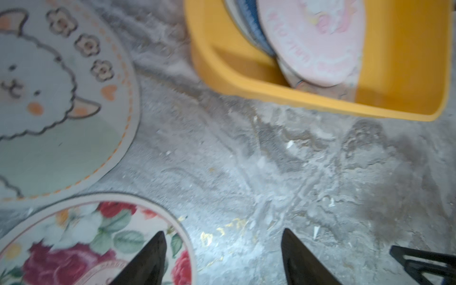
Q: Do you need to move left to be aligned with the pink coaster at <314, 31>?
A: No.
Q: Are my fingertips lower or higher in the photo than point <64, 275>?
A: Higher.
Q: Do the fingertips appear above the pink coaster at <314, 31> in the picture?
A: No.
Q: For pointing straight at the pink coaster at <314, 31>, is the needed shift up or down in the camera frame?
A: Up.
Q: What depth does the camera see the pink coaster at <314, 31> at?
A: Roughly 7.7 inches.
